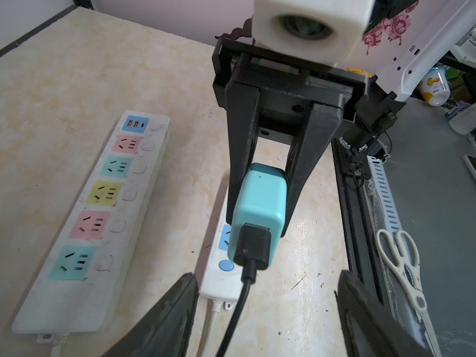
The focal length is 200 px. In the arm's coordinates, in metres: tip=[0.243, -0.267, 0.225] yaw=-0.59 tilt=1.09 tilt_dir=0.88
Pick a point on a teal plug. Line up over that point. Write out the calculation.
Teal plug: pixel (261, 200)
Spot straight below the gripper: (233, 308)
Error right in the image ~ -0.003 m
Error up in the image ~ 0.034 m
Image right, in the arm's axes = (cos(yaw), sin(yaw)) = (cos(-0.59), sin(-0.59)) = (0.831, -0.556)
Image up, in the arm's axes = (-sin(yaw), cos(yaw)) = (0.556, 0.831)
Move = error right * image right + error up * image up = -0.003 * (0.831, -0.556) + 0.034 * (0.556, 0.831) = (0.016, 0.030) m
Goal = tip + move = (0.243, -0.267) + (0.016, 0.030) = (0.259, -0.237) m
Length of the move = sqrt(0.016**2 + 0.030**2) = 0.034 m
Already lined up (within 0.02 m)? 0.034 >= 0.02, so no
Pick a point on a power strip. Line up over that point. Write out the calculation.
Power strip: pixel (70, 301)
Spot straight below the gripper: (233, 308)
Error right in the image ~ -0.174 m
Error up in the image ~ 0.005 m
Image right, in the arm's axes = (cos(yaw), sin(yaw)) = (cos(-0.59), sin(-0.59)) = (0.831, -0.556)
Image up, in the arm's axes = (-sin(yaw), cos(yaw)) = (0.556, 0.831)
Move = error right * image right + error up * image up = -0.174 * (0.831, -0.556) + 0.005 * (0.556, 0.831) = (-0.142, 0.101) m
Goal = tip + move = (0.243, -0.267) + (-0.142, 0.101) = (0.101, -0.166) m
Length of the move = sqrt((-0.142)**2 + 0.101**2) = 0.174 m
Already lined up (within 0.02 m)? 0.174 >= 0.02, so no
